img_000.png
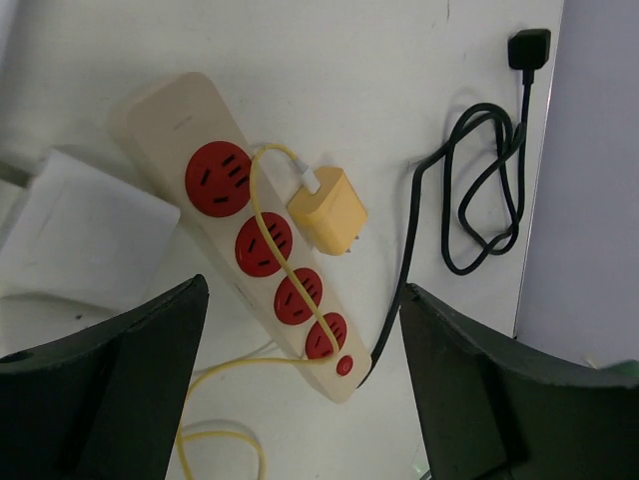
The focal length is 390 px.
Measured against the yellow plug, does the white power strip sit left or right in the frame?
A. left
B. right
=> A.
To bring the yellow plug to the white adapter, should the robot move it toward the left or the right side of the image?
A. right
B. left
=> B.
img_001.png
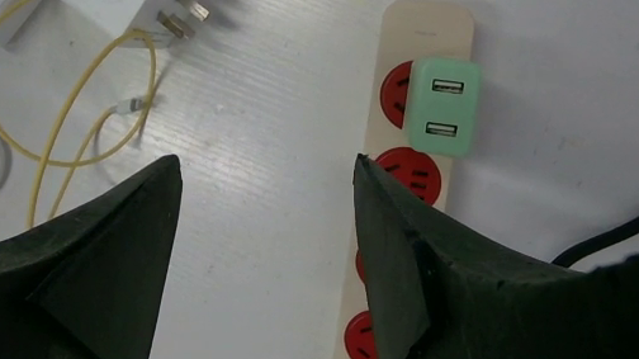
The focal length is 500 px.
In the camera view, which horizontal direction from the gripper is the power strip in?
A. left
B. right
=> B.
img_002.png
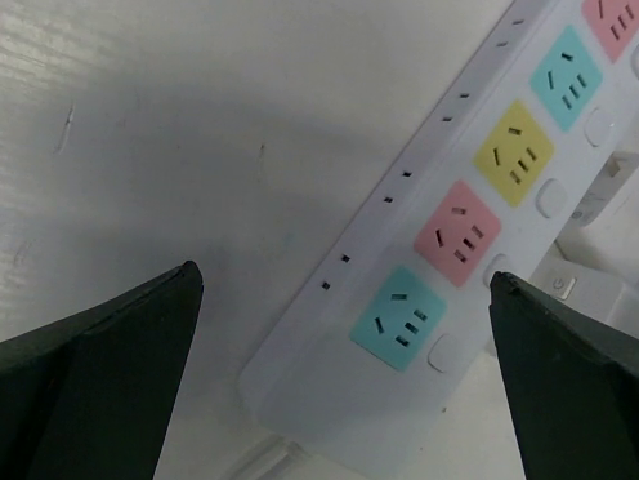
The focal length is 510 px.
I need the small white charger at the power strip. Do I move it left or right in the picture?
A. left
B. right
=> A.
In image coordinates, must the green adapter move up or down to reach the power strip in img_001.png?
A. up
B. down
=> A.
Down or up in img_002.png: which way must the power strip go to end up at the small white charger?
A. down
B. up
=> B.
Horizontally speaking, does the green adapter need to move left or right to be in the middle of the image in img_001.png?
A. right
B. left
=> B.
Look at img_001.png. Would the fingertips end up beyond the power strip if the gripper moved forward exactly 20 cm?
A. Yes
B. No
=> A.
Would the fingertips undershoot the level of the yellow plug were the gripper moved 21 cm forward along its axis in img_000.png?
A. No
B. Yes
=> A.
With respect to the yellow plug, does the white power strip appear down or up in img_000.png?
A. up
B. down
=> A.
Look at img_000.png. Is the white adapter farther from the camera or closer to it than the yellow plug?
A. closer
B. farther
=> A.
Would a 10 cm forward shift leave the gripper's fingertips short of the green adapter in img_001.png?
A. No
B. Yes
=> A.
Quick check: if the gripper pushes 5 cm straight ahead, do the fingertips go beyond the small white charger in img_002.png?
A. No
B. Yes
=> A.
